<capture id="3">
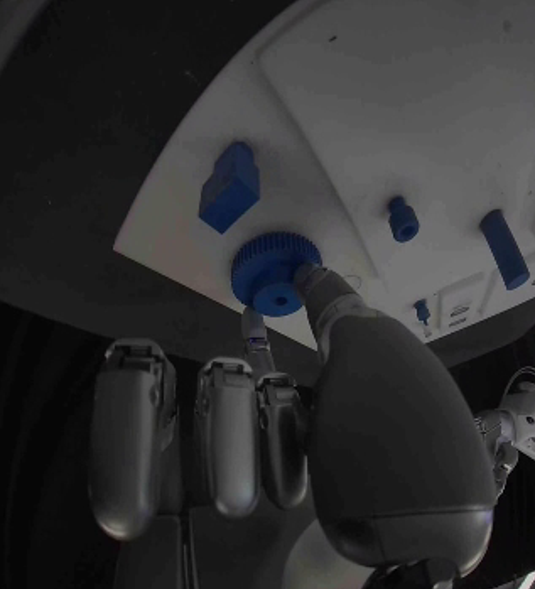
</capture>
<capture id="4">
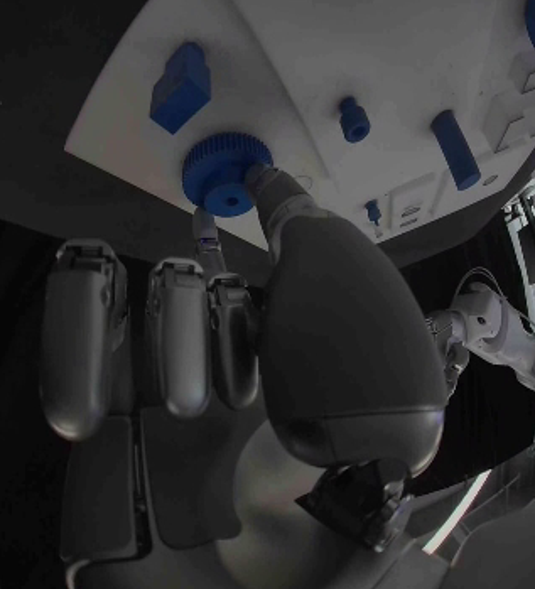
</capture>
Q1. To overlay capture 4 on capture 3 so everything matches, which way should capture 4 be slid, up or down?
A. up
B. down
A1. B.

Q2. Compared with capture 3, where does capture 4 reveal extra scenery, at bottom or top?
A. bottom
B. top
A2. A.

